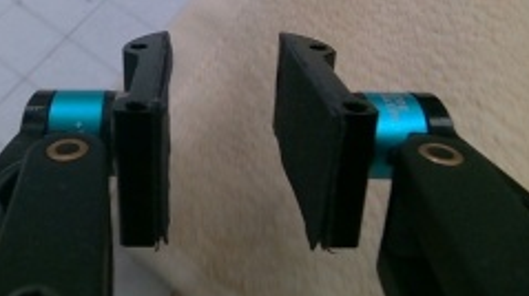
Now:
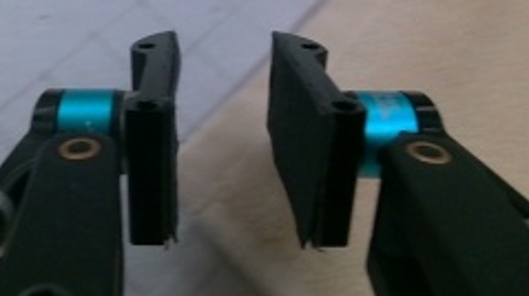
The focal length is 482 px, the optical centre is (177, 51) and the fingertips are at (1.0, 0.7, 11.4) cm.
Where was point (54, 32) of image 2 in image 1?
out of view
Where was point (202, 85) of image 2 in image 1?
[77, 70]
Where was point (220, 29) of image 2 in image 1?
[93, 18]
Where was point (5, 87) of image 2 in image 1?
out of view
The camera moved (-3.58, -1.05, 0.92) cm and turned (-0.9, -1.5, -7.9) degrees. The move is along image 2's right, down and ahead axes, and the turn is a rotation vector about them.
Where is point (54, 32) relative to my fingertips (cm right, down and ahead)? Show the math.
In image 1: out of view, so can't triangulate
Depth: about 14.9 cm
Right of the camera = (x - centre x) * depth / focal length = (54 - 177) * 14.9 / 482 = -3.8 cm
Down from the camera = (y - centre y) * depth / focal length = (32 - 51) * 14.9 / 482 = -0.6 cm
From the fingertips = (right, down, depth) - fingertips = (-3.8, -0.6, 14.9) - (1.0, 0.7, 11.4) = (-4.8, -1.3, 3.5) cm
Would the fingertips close on that exact spot? no
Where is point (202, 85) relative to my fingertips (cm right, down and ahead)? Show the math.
In image 1: (77, 70)
Lens distortion: small
Without the rotation = (77, 70) rotated by (0.9, 1.5, 7.9) degrees = (89, 49)
Parallax in x = 89 - 202 = -113 px
Pixels from centre = 89 - 177 = -88 px
Depth = (focal length * move right - pixels from centre * move ahead) / parallax = (482 * (-3.58) - (-88) * 0.92) / (-113) = (-1725.56 - (-80.96)) / (-113) = -1644.6 / (-113) = 14.6 cm
Right of the camera = (x - centre x) * depth / focal length = (202 - 177) * 14.6 / 482 = 0.8 cm
Down from the camera = (y - centre y) * depth / focal length = (85 - 51) * 14.6 / 482 = 1.0 cm
From the fingertips = (right, down, depth) - fingertips = (0.8, 1.0, 14.6) - (1.0, 0.7, 11.4) = (-0.2, 0.3, 3.2) cm
Would the fingertips close on that exact spot? no
